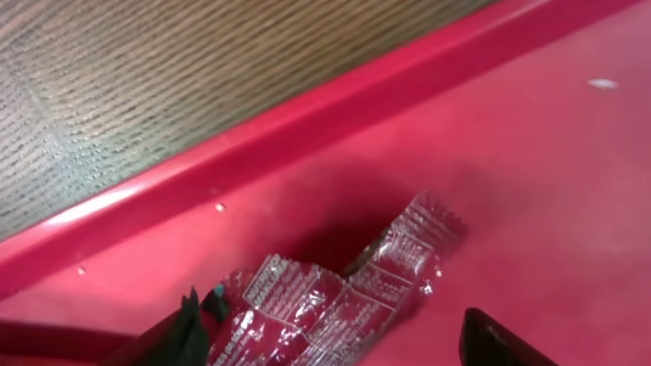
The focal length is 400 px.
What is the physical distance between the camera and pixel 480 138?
0.110m

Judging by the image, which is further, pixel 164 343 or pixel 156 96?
pixel 156 96

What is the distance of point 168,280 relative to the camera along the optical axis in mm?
119

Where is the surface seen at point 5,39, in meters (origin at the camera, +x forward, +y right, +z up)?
(0.107, -0.085, 0.038)

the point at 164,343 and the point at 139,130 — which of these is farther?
the point at 139,130

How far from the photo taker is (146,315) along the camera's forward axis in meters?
0.121

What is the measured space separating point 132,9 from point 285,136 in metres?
0.054

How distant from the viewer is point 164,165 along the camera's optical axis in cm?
9.6

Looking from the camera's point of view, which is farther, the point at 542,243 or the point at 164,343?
the point at 542,243

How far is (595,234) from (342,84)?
0.090 metres

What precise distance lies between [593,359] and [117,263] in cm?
15.4

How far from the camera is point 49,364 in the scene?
0.109 m

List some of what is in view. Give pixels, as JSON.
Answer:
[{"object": "crinkled red-and-white wrapper", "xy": [332, 304]}]

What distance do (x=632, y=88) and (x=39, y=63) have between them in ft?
0.534

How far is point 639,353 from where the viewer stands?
0.403 feet

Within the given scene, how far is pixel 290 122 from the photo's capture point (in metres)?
0.093

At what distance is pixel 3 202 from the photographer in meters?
0.117

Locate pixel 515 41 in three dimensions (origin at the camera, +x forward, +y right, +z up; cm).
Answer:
(9.8, 4.8, 3.5)
